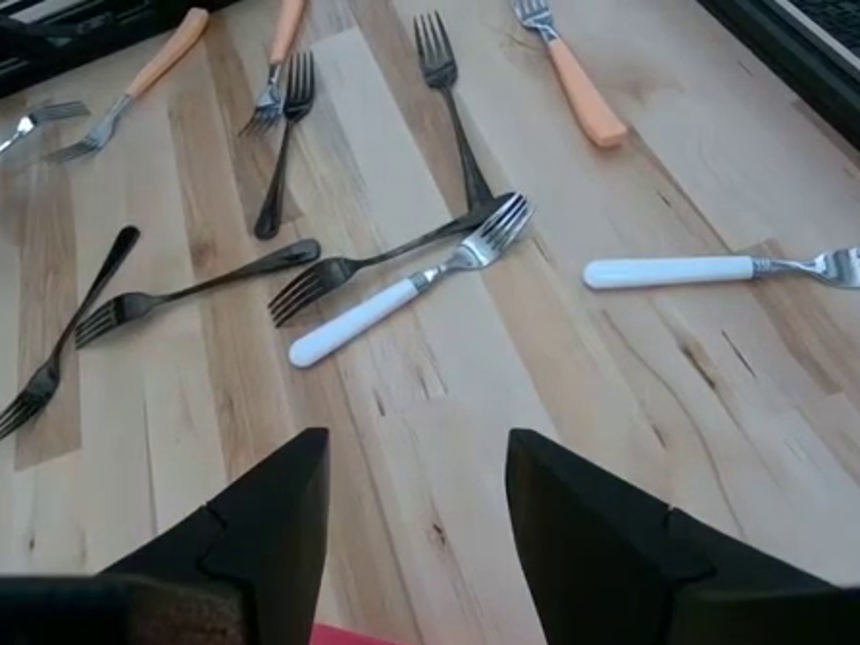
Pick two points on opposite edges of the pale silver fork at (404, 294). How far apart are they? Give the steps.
Real size ≈ 17.2 cm
Opposite edges: (299, 366), (530, 210)
Size in the image = √((530 − 299)² + (366 − 210)²) = 279 px
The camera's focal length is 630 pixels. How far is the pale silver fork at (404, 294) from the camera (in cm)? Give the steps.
Distance from the camera = focal length × real size ÷ size in the image = 630 × 17.2 ÷ 279 = 38.8 cm
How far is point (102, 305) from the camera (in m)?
0.434
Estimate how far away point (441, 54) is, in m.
0.479
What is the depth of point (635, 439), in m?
0.309
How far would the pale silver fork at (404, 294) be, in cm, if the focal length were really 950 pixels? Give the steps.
Distance from the camera = focal length × real size ÷ size in the image = 950 × 17.2 ÷ 279 = 58.6 cm
